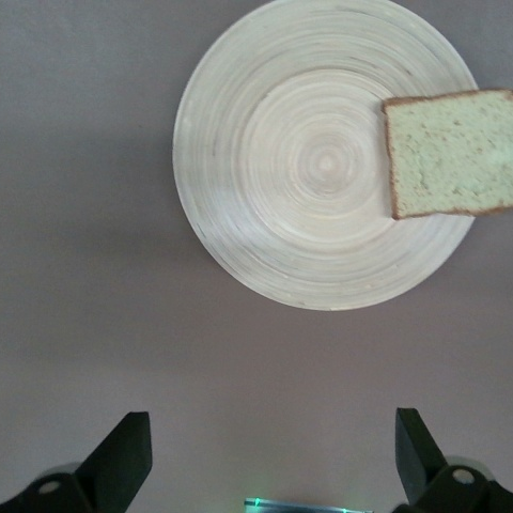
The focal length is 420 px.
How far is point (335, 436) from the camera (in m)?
0.564
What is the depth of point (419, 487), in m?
0.119
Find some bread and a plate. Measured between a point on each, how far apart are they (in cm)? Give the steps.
Bread: at (472, 152), depth ≈ 36.8 cm
Plate: at (280, 159), depth ≈ 42.8 cm
Offset in the image plane ≈ 17.5 cm
Depth offset = 42.8 - 36.8 = 6.0 cm
Distance = √(offset in the image plane² + depth offset²) = √(17.5² + 6.0²) = 18.5 cm
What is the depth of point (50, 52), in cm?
40.6
